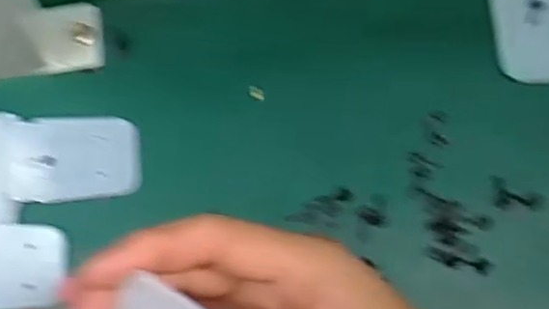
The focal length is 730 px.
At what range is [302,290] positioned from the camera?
0.252 meters

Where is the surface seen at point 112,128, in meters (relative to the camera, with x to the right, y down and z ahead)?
(-0.089, -0.014, 0.392)

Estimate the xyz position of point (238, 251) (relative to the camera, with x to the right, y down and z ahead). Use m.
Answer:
(-0.012, 0.033, 0.247)

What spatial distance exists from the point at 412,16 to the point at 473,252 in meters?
0.137

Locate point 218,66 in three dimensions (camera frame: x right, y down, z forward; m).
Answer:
(-0.033, -0.051, 0.420)

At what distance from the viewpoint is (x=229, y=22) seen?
1.396ft

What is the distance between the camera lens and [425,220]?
0.396 meters

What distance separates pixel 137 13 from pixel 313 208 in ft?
0.508

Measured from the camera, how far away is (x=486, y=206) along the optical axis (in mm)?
404

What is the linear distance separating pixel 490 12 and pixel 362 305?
239 millimetres

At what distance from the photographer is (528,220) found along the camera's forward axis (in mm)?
401

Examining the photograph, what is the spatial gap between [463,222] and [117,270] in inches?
8.69

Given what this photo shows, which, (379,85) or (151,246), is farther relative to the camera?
(379,85)

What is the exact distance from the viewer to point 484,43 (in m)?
0.427

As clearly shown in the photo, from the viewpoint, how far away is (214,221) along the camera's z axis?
0.817 ft

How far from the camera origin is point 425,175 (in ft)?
1.308

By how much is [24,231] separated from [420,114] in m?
0.223

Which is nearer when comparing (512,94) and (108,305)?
(108,305)

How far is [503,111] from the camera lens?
0.413 meters

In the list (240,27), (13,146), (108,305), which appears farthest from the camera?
(240,27)

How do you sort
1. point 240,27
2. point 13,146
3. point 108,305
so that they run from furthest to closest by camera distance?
point 240,27 → point 13,146 → point 108,305

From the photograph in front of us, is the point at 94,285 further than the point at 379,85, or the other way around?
the point at 379,85

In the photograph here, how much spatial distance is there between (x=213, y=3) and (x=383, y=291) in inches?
8.84
